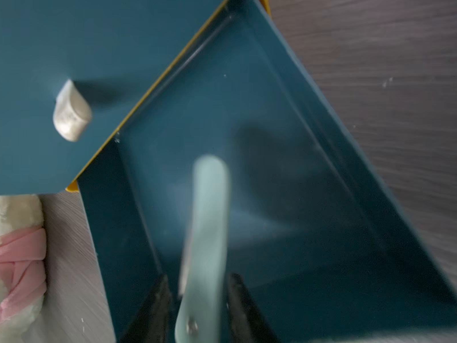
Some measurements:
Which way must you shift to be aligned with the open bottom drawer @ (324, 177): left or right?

Right.

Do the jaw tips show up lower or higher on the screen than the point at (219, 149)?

Lower.

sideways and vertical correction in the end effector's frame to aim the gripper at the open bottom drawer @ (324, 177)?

3.2 in to the right, then 1.1 in up.

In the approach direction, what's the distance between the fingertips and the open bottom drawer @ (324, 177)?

About 2.1 in.

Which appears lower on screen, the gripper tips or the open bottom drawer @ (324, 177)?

The gripper tips.

